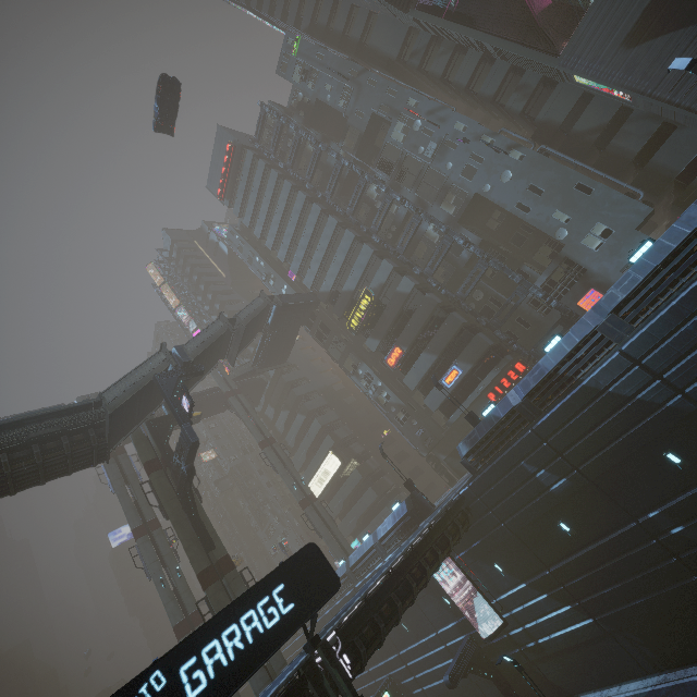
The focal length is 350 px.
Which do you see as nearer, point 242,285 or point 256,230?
point 256,230

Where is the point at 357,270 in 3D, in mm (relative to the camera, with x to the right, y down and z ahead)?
(1004, -8449, 37812)

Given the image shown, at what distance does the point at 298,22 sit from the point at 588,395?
5397 cm

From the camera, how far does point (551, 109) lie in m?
27.7

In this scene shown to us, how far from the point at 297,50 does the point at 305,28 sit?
330cm

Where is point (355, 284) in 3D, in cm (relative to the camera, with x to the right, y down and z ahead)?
(78, -702, 3838)

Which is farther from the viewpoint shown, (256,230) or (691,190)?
(256,230)

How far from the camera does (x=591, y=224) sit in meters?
26.1

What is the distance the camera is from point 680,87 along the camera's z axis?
21.0 m

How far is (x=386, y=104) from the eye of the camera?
35500 millimetres

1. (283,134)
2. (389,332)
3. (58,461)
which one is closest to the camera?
(58,461)

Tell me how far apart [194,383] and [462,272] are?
27.1m

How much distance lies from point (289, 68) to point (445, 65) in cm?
2149

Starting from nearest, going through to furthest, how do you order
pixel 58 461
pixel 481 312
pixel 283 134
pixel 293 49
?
pixel 58 461
pixel 481 312
pixel 293 49
pixel 283 134

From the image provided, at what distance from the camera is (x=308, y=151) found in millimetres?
43688

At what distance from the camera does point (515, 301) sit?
31969 millimetres

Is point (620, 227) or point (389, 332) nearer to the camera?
point (620, 227)

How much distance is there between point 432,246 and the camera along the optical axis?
115 feet

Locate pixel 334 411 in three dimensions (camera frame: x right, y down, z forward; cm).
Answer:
(-207, 951, 5291)

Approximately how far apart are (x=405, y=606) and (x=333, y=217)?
116ft

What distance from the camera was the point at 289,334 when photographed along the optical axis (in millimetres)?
45312

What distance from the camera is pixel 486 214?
35.2 meters

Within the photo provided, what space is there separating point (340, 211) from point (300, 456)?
3624cm
